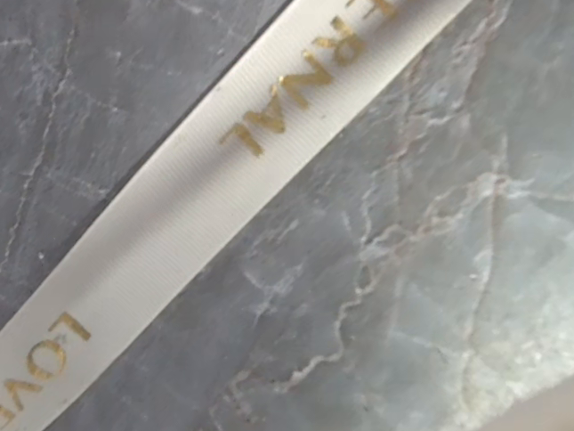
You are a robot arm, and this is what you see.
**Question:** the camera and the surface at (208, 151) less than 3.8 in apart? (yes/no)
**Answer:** no

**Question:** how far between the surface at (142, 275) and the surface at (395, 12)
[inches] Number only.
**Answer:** 3.1

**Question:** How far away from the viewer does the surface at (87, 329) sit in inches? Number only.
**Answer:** 5.6

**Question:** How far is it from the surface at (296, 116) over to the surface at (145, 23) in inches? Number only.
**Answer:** 1.6

